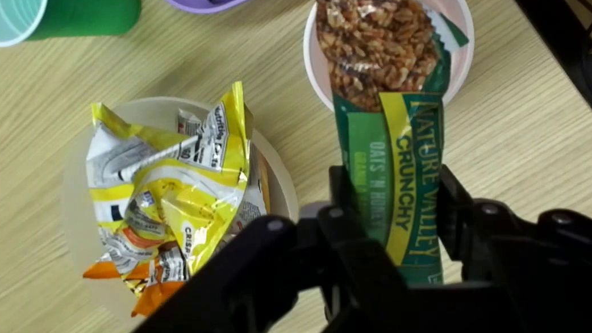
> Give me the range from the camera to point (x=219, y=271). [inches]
about 4.0 in
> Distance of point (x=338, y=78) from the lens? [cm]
about 14.8 cm
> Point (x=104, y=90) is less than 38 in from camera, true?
yes
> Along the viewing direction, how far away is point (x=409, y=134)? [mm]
about 146 mm
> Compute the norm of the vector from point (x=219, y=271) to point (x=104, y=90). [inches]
about 14.7 in
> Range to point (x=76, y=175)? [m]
about 0.344 m
